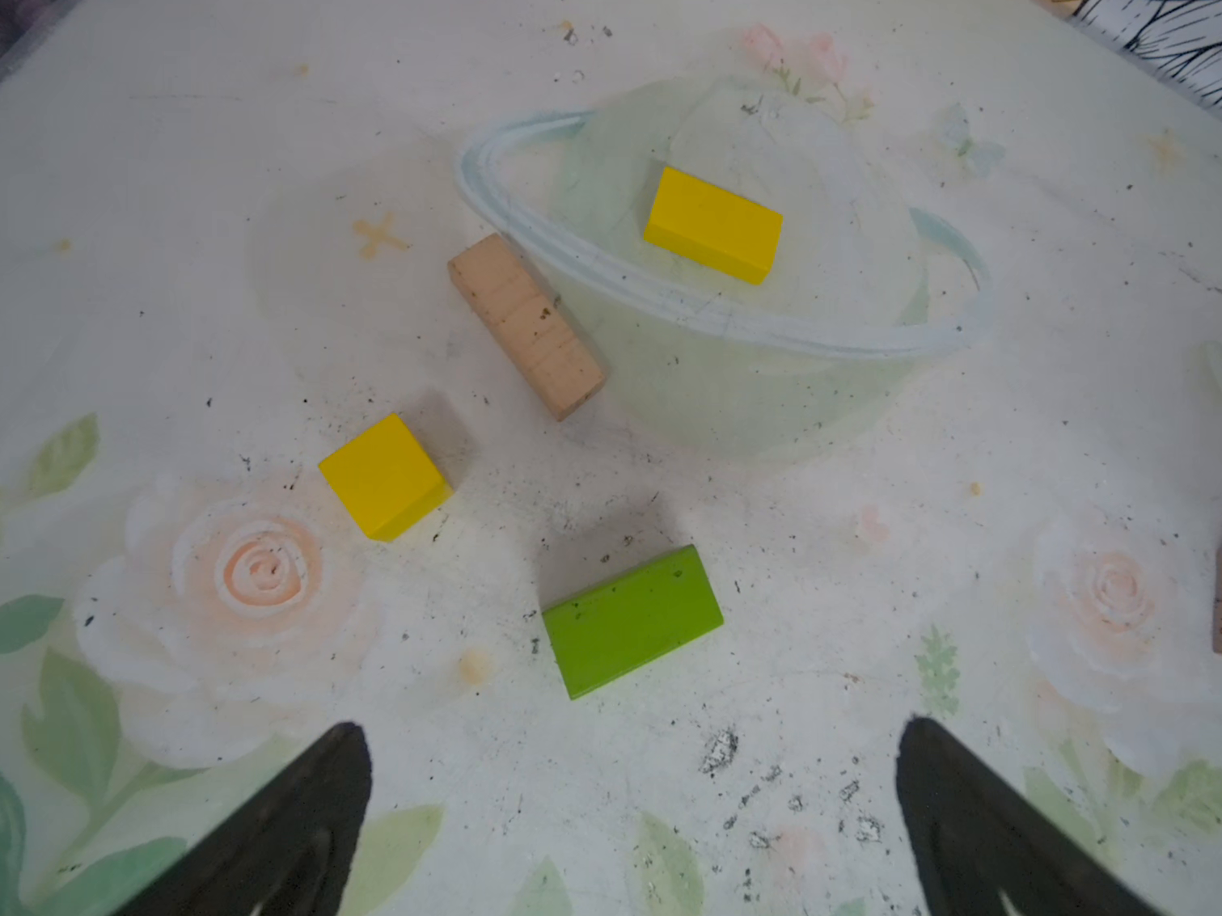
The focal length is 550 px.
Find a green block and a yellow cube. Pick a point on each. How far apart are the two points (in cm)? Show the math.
Green block: at (649, 609), depth ≈ 19.4 cm
Yellow cube: at (384, 478), depth ≈ 18.7 cm
Difference across the image ≈ 10.1 cm
Depth difference = 19.4 - 18.7 = 0.7 cm
Straight-line distance = √(difference across the image² + depth difference²) = √(10.1² + 0.7²) = 10.1 cm
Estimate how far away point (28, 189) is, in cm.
21.1
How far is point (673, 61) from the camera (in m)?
0.284
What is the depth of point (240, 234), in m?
0.223
